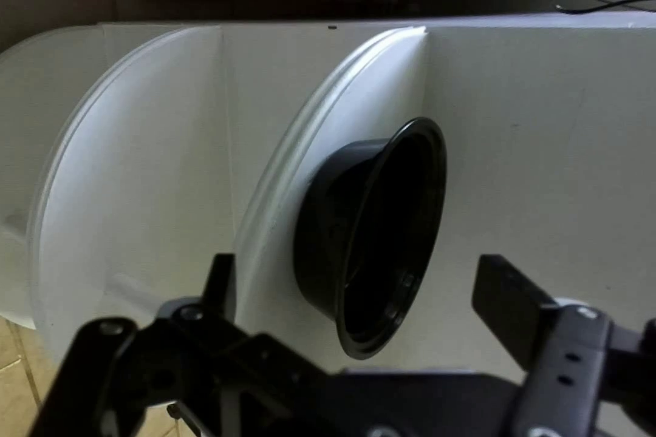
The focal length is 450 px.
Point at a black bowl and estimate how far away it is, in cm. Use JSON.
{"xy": [387, 254], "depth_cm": 39.9}
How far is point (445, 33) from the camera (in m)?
0.399
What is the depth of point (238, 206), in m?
0.652
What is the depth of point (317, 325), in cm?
36.3
